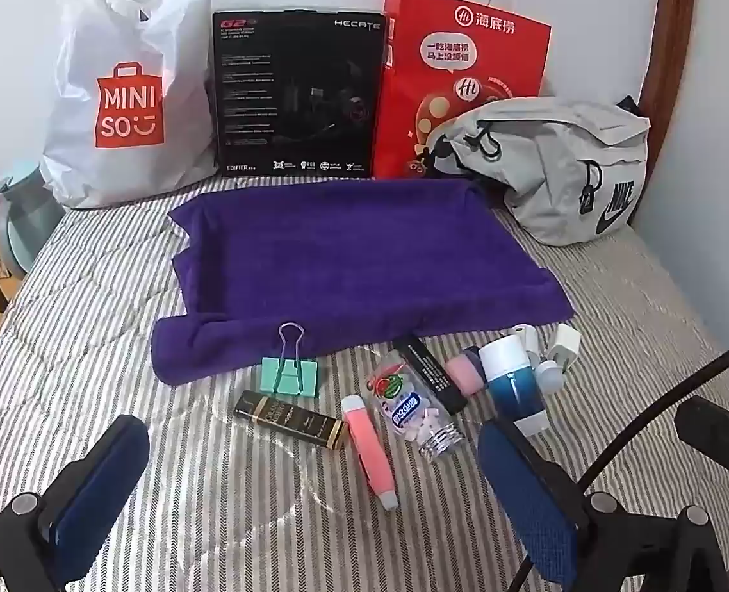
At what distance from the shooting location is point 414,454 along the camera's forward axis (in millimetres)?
261

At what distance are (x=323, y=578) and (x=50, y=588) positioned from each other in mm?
198

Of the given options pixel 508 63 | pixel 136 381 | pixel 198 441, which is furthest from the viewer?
pixel 508 63

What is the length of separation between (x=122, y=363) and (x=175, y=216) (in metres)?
0.18

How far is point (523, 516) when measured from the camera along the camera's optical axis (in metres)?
0.08

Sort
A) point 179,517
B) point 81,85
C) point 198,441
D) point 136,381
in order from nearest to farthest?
point 179,517
point 198,441
point 136,381
point 81,85

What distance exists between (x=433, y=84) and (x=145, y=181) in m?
0.39

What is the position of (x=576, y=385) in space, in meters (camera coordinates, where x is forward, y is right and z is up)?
(0.323, 0.201, -0.081)

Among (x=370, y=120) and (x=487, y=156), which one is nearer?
(x=487, y=156)

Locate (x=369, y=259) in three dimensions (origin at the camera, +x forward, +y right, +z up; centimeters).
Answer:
(40.4, 0.5, 3.7)

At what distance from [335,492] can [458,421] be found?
11.0 cm

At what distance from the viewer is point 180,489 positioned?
0.21 meters

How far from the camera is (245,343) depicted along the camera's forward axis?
284 mm

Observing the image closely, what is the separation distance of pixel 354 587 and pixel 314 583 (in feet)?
0.08

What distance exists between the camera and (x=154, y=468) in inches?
8.76

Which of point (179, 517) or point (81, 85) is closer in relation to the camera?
point (179, 517)

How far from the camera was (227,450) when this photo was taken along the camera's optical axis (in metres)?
0.24

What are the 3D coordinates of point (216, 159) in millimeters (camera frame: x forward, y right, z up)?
(495, -201, 191)

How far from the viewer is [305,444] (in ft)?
0.84

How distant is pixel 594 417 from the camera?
0.973 ft

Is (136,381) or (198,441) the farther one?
(136,381)

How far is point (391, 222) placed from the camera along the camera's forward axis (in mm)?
461

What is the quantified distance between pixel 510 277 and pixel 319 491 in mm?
292
